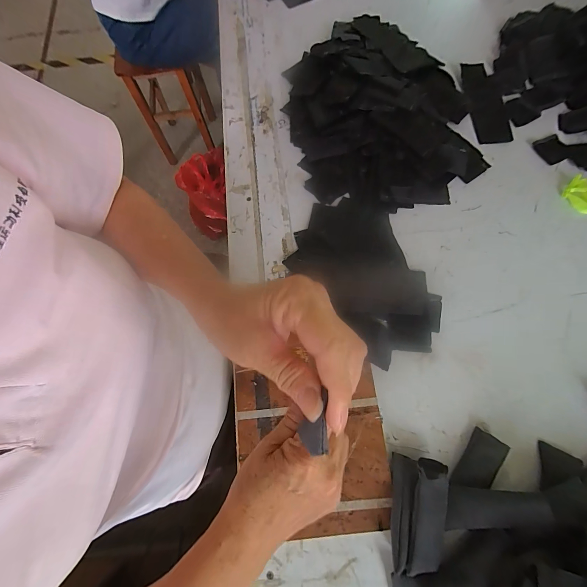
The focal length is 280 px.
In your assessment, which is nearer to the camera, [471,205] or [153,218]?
[153,218]

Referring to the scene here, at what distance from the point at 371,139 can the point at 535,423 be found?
46.1 cm

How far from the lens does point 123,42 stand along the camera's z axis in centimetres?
89.8

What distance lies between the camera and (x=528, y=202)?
0.445 metres

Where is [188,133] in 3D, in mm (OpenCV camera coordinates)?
(-555, -847, 1491)

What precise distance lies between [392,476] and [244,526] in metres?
0.213

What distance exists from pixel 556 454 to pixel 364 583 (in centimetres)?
27.1

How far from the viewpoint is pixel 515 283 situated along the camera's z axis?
0.407m

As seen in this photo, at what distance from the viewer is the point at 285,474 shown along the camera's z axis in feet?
0.618

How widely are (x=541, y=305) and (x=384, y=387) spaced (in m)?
0.255

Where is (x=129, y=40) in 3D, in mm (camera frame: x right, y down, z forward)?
(-517, -796, 887)

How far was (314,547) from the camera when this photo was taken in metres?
0.320

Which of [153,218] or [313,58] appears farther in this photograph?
[313,58]

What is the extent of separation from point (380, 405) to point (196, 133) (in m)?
1.611

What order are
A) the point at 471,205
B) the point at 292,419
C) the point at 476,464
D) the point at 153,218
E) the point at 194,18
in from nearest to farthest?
the point at 292,419 < the point at 153,218 < the point at 476,464 < the point at 471,205 < the point at 194,18

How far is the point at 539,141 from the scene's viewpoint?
1.557ft

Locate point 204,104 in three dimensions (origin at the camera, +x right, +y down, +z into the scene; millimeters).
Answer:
(-450, -955, 1428)

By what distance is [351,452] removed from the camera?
339 millimetres

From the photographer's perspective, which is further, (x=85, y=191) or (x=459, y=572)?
(x=459, y=572)

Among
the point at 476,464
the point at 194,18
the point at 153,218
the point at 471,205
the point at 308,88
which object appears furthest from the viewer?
the point at 194,18

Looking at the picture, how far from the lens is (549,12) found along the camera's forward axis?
56.6cm

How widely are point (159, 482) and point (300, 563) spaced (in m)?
0.184

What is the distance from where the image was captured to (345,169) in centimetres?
46.0
